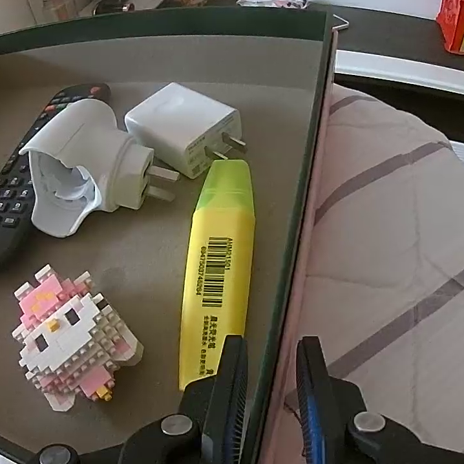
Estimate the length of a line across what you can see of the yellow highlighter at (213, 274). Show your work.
Physical span ≈ 2.5 cm
Endpoints: (185, 271), (250, 279)
Apparent span = √((250 − 185)² + (279 − 271)²) = 65 px
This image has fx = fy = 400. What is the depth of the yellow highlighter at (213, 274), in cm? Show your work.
Depth = focal length × physical span ÷ apparent span = 400 × 2.5 ÷ 65 = 15.4 cm
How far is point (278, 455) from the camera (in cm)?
12.7
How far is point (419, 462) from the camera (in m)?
0.063
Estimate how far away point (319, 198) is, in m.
0.185
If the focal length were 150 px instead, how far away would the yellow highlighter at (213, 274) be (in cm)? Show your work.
Depth = focal length × physical span ÷ apparent span = 150 × 2.5 ÷ 65 = 5.8 cm
